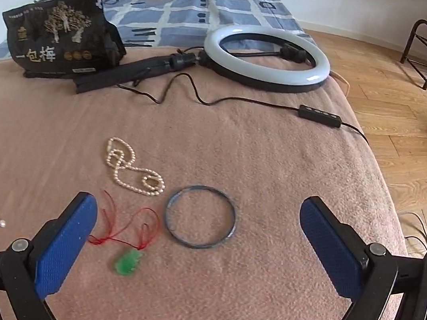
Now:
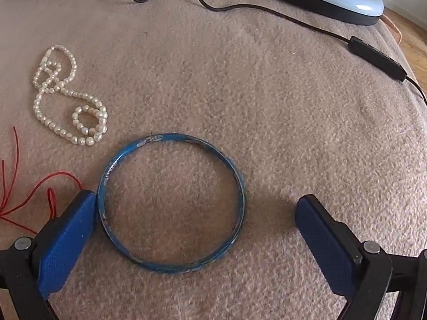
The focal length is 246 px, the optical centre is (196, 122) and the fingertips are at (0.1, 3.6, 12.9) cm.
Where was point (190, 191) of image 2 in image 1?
[211, 210]
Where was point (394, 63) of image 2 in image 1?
[331, 116]
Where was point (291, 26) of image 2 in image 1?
[258, 108]
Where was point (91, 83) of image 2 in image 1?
[147, 162]
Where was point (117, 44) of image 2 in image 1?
[154, 135]
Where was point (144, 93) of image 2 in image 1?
[179, 165]
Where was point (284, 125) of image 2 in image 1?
[254, 173]
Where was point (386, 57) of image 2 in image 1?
[325, 114]
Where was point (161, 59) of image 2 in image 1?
[183, 144]
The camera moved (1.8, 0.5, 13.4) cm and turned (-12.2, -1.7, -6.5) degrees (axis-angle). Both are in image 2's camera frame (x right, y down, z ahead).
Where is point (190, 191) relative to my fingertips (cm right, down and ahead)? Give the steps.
Same point in image 1: (211, 210)
Lens distortion: too large to triangulate
Depth ≈ 11.3 cm
Right of the camera = (x − centre x) × depth / focal length = (190 − 196) × 11.3 / 246 = -0.3 cm
Down from the camera = (y − centre y) × depth / focal length = (191 − 122) × 11.3 / 246 = 3.2 cm
From the fingertips = (right, down, depth) − fingertips = (-0.3, 3.2, 11.3) − (0.1, 3.6, 12.9) = (-0.4, -0.4, -1.6) cm
Would closing now pinch that exact spot? yes
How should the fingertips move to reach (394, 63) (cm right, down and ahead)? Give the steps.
Same point in image 1: (331, 116)
Lens distortion: too large to triangulate
Depth ≈ 17.7 cm
Right of the camera ≈ 19.4 cm
Down from the camera ≈ -5.8 cm
From the fingertips = (right, down, depth) − fingertips = (19.4, -5.8, 17.7) − (0.1, 3.6, 12.9) = (19.3, -9.4, 4.8) cm
Would closing now pinch that exact spot? no
